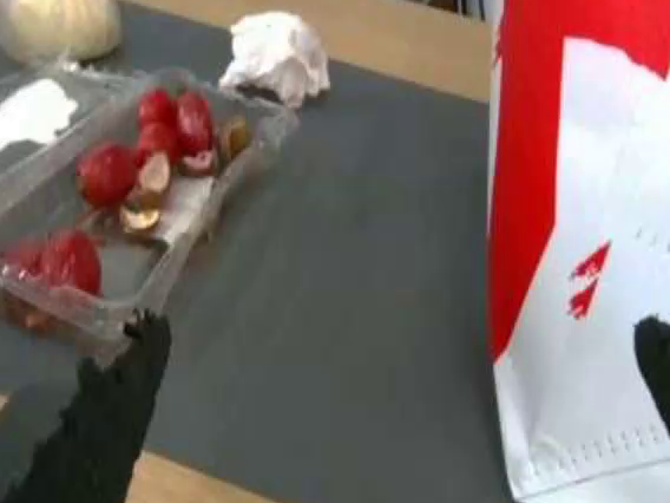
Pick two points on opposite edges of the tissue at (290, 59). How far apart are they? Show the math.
Actual span: about 7.7 cm
Edges: (233, 47), (327, 68)
Span in pixels = sqrt((327 - 233)^2 + (68 - 47)^2) = 96 px
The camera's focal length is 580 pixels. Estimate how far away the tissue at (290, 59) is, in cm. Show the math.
Depth = focal length * actual span / span in pixels = 580 * 7.7 / 96 = 46.5 cm
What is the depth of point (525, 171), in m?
0.220
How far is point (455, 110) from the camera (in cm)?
50.4
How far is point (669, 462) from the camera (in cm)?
20.8
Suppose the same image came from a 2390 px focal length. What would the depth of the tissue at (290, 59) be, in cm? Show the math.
Depth = focal length * actual span / span in pixels = 2390 * 7.7 / 96 = 191.7 cm
